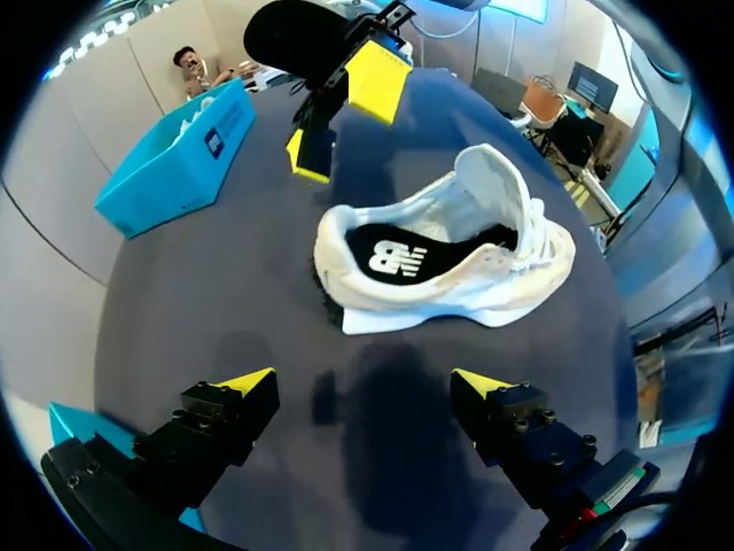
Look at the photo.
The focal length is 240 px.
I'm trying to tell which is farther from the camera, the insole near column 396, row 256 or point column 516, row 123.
The more distant is point column 516, row 123.
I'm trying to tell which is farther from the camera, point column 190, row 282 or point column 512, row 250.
The more distant is point column 190, row 282.
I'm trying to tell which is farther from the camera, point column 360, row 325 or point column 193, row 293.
The more distant is point column 193, row 293.
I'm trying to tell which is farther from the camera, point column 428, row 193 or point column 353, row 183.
The more distant is point column 353, row 183.
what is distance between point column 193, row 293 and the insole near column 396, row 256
About 28.1 cm.
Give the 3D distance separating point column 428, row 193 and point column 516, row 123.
Approximately 142.2 cm.
